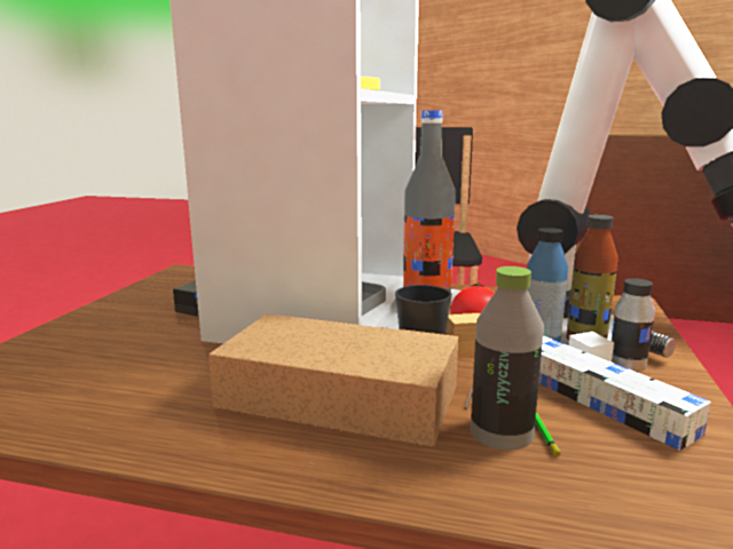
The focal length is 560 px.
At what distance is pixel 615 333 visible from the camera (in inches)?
26.51

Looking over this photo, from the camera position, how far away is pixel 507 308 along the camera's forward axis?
0.490 meters

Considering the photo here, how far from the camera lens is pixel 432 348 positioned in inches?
23.05

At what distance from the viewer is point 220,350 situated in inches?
22.89

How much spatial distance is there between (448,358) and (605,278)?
281 millimetres

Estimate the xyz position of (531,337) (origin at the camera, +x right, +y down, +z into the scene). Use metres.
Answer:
(0.144, 0.055, 0.487)

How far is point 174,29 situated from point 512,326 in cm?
51.0

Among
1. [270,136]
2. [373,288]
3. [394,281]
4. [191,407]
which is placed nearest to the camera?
[191,407]

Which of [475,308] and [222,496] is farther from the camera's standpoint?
[475,308]

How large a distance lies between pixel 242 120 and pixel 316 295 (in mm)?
228

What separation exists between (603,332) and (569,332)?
42 mm

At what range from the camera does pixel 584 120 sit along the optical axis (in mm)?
766

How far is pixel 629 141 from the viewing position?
93.51 inches

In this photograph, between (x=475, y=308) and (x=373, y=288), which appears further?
(x=373, y=288)

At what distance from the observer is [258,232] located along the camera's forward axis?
69.4cm

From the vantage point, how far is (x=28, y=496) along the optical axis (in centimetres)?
137.2

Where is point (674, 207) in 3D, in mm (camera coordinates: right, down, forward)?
(1322, -288, 2402)
